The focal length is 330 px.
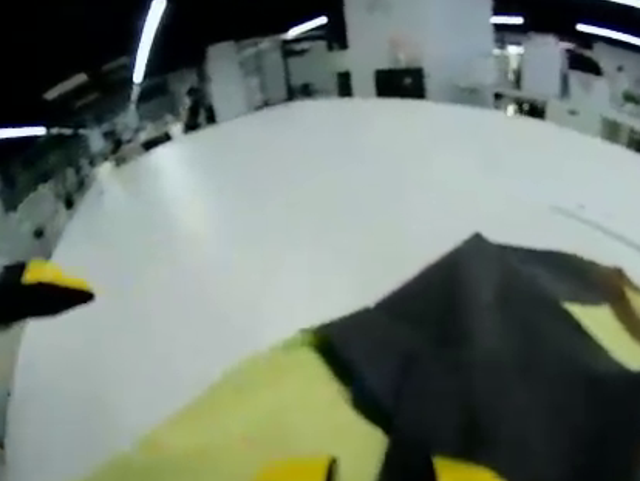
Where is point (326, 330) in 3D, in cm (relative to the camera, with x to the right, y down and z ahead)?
(0.3, 4.8, 17.0)

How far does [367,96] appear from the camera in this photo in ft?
9.467

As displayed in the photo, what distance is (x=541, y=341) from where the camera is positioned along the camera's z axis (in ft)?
0.448

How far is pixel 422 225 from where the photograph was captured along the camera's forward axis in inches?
10.78

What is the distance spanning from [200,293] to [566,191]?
412mm

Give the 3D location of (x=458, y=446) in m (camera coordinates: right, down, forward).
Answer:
(0.054, 0.081, 0.101)

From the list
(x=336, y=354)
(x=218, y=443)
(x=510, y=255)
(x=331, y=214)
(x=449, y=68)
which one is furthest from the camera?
(x=449, y=68)

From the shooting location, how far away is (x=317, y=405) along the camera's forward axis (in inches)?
5.46

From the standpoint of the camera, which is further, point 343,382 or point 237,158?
point 237,158

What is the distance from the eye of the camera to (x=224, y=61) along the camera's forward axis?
501.3 cm

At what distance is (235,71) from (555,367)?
20.398 ft

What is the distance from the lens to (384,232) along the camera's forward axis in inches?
10.65

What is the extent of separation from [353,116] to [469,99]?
220.0cm

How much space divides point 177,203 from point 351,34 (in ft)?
9.821

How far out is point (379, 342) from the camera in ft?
0.511

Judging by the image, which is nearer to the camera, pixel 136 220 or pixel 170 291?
pixel 170 291

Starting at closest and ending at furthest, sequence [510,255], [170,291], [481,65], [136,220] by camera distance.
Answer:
[510,255]
[170,291]
[136,220]
[481,65]

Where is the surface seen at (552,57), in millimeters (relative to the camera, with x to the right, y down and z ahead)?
(1420, -1340, 1508)

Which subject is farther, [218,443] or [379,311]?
[379,311]

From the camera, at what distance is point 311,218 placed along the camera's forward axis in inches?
12.51

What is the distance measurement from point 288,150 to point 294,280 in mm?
424

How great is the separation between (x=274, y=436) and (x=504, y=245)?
0.691ft

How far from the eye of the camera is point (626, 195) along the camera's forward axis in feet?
0.977
